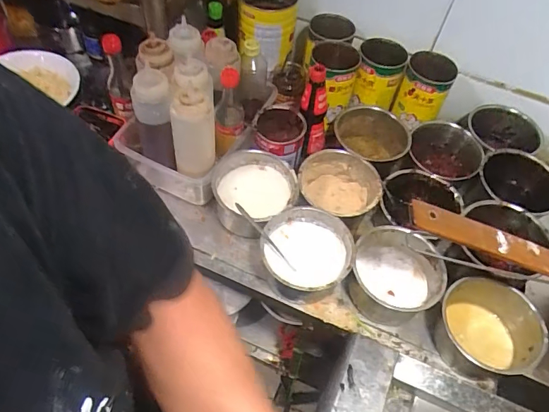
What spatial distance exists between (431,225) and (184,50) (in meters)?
0.532

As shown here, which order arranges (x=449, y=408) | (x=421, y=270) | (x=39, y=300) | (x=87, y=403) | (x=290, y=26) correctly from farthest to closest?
(x=290, y=26)
(x=421, y=270)
(x=449, y=408)
(x=87, y=403)
(x=39, y=300)

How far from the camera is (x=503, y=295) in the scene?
28.29 inches

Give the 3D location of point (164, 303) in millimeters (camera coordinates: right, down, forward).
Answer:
(-95, 83, 373)

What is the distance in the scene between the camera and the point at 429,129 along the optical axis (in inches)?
37.21

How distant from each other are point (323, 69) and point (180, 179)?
1.117ft

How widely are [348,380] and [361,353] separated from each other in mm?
51

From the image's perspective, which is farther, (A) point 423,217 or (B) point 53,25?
(B) point 53,25

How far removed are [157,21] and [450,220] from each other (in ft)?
2.071

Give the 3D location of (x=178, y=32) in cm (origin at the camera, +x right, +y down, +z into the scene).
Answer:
(-17.7, -31.9, 80.0)

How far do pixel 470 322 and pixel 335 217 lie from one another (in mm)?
299

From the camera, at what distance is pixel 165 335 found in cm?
36.9

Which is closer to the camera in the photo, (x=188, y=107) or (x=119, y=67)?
(x=188, y=107)

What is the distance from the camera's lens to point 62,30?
1.069m

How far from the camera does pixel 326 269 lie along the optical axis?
780 millimetres

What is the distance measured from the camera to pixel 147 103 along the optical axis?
0.727 meters

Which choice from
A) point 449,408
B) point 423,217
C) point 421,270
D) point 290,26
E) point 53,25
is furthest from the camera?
point 53,25

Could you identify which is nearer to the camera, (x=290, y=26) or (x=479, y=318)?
(x=479, y=318)

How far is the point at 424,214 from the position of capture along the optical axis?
0.534m

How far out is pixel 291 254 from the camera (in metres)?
0.786

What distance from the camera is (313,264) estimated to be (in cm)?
78.3

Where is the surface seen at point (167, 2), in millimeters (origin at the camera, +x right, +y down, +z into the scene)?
(-194, -369, 788)

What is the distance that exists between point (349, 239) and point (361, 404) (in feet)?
0.854
